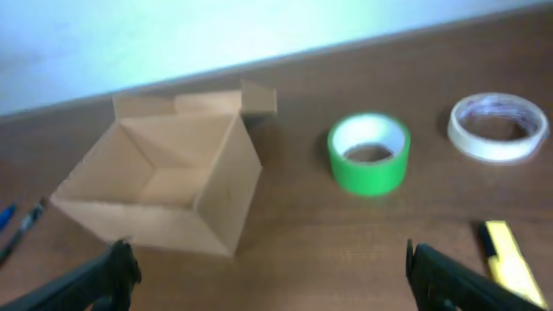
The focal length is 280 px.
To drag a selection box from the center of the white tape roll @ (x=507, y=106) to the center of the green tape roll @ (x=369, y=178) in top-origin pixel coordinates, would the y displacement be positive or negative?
Positive.
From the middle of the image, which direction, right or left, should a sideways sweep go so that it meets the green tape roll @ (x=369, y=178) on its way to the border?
Right.
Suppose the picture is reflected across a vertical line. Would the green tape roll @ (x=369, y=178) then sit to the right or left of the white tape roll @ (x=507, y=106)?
Right.
